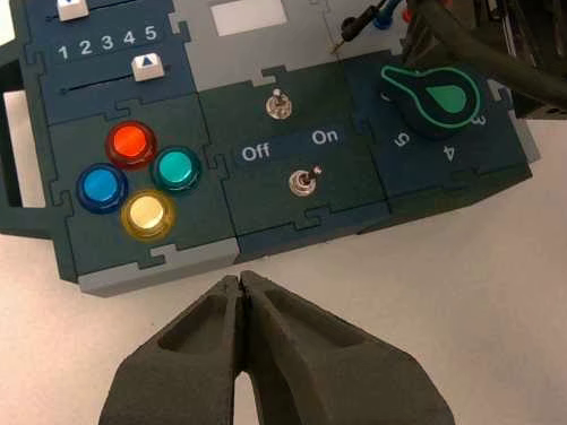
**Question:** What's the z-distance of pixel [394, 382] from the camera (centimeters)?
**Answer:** 8.0 cm

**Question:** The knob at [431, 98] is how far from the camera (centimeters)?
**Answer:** 32.5 cm

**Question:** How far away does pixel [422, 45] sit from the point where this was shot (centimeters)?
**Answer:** 28.6 cm

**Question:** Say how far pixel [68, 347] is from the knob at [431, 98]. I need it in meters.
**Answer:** 0.308 m

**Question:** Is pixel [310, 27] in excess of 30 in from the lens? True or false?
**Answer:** False

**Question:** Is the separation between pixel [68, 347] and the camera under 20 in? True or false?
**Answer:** True

